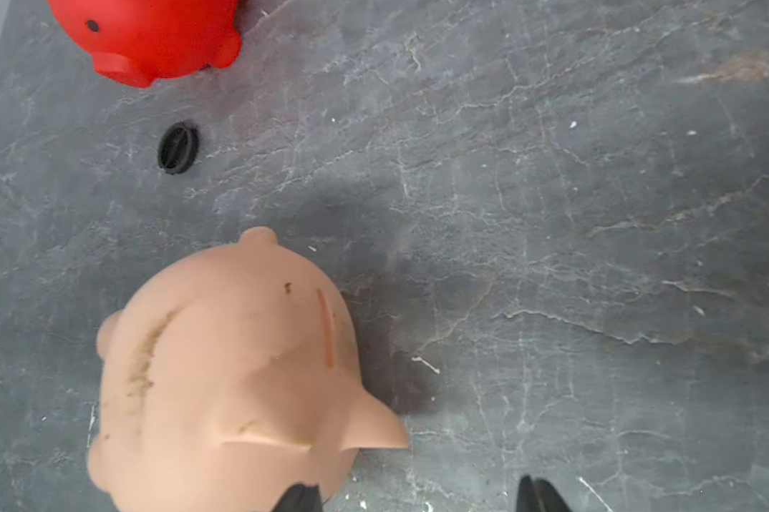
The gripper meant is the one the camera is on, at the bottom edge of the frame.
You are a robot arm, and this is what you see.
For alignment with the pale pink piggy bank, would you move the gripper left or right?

left

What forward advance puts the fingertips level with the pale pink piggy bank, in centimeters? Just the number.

5.1

